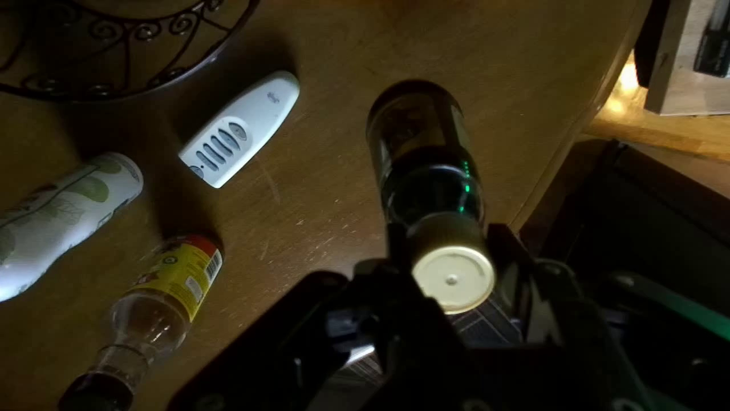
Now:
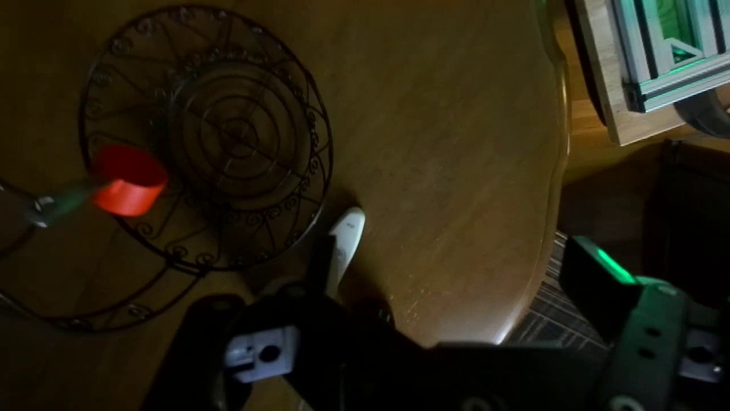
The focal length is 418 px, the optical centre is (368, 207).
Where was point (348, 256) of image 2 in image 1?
[254, 143]
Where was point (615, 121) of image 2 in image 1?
[670, 80]
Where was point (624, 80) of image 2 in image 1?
[711, 24]
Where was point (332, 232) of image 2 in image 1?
[239, 98]
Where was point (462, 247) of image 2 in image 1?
hidden
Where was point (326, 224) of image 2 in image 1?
[237, 84]
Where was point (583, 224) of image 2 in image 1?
hidden
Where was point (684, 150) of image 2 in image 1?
[626, 155]
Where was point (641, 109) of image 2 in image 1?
[720, 71]
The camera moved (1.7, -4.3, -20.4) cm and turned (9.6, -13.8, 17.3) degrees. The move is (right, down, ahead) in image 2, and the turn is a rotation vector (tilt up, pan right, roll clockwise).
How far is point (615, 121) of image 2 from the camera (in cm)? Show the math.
Same point in image 1: (670, 80)
Lens distortion: small
Without the rotation = (670, 80) rotated by (-9.6, 13.8, -17.3) degrees = (775, 21)
Disparity in x = 775 − 615 = 160 px
Pixels from centre = 775 − 368 = 407 px
Depth = (focal length × move right − pixels from centre × move ahead) ÷ disparity = (418 × 1.7 − 407 × (-20.4)) ÷ 160 = (710.6 − (-8302.8)) ÷ 160 = 9013.4 ÷ 160 = 56.3 cm
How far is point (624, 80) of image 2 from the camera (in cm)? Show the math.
Same point in image 1: (711, 24)
Lens distortion: small
Without the rotation = (711, 24) rotated by (-9.6, 13.8, -17.3) degrees = (799, -53)
Disparity in x = 799 − 624 = 175 px
Pixels from centre = 799 − 368 = 431 px
Depth = (focal length × move right − pixels from centre × move ahead) ÷ disparity = (418 × 1.7 − 431 × (-20.4)) ÷ 175 = (710.6 − (-8792.4)) ÷ 175 = 9503 ÷ 175 = 54.3 cm
